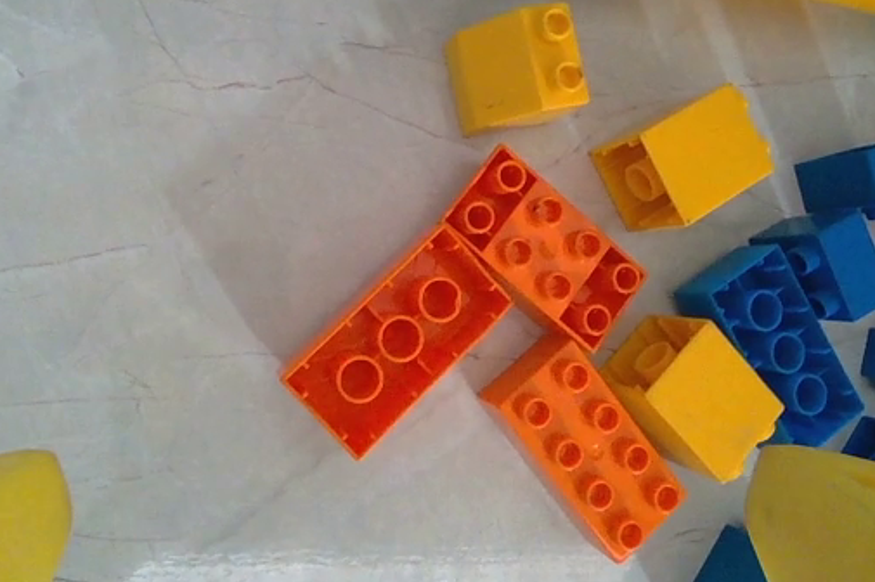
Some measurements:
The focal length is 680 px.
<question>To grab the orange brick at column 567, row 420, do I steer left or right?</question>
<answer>right</answer>
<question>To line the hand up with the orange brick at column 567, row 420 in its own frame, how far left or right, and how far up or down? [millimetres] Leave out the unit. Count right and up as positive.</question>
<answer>(50, -70)</answer>
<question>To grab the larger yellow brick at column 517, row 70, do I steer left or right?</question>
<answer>right</answer>
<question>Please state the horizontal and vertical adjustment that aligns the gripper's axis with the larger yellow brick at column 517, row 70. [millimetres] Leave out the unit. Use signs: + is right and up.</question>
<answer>(34, 26)</answer>
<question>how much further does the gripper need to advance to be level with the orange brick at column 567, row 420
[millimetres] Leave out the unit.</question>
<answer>91</answer>
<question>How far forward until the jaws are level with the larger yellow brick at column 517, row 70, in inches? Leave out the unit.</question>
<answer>5.3</answer>
